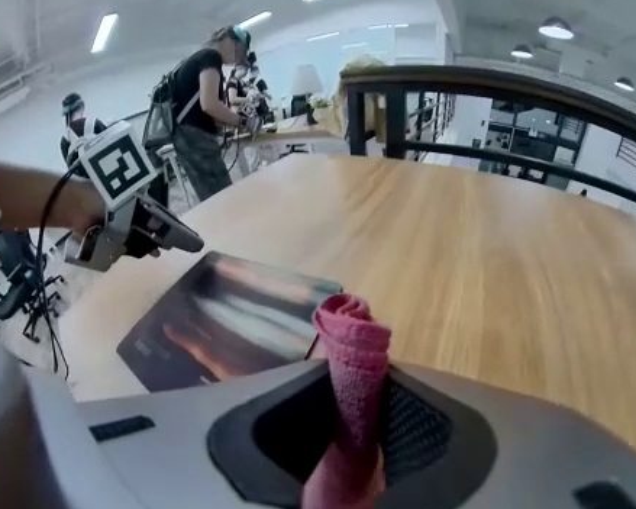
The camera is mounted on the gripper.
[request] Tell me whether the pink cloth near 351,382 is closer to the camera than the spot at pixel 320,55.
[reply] Yes.
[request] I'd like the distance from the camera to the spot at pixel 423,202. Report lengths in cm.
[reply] Around 35.6 centimetres.
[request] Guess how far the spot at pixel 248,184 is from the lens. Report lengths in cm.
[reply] Around 57.1 centimetres.
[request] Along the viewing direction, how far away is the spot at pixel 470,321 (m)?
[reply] Around 0.174 metres.
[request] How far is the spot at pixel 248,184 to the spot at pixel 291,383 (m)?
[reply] Around 0.573 metres.
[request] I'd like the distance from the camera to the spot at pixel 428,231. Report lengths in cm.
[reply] Around 29.2 centimetres.
